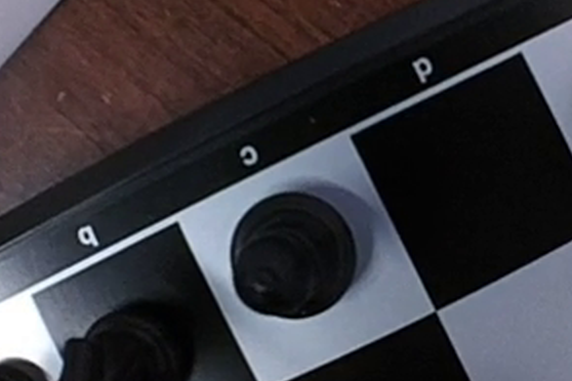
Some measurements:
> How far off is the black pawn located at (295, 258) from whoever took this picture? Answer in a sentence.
Measured from the camera, the black pawn located at (295, 258) is 0.098 meters away.
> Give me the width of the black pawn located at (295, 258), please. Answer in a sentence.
The width across the black pawn located at (295, 258) works out to 0.019 meters.
